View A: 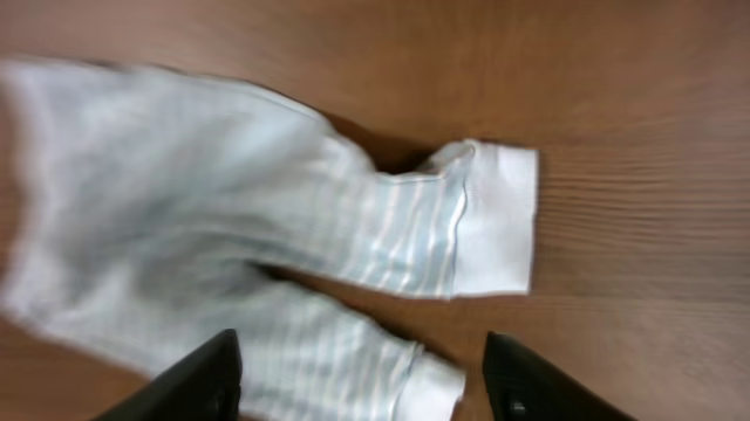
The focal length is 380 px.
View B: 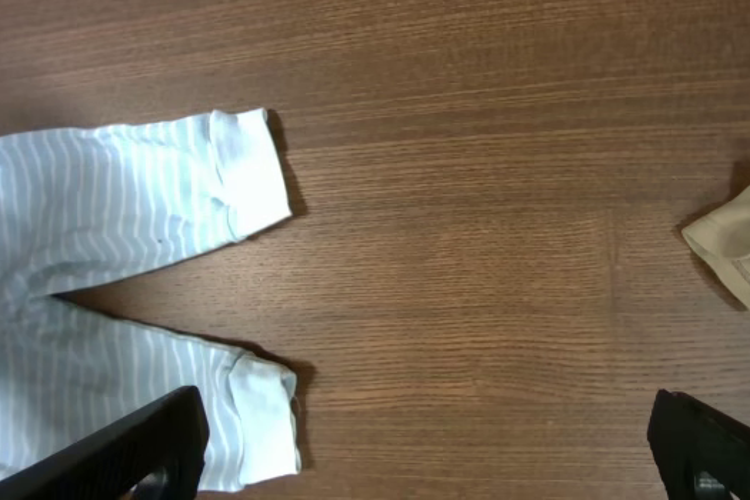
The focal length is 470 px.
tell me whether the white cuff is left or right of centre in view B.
Left
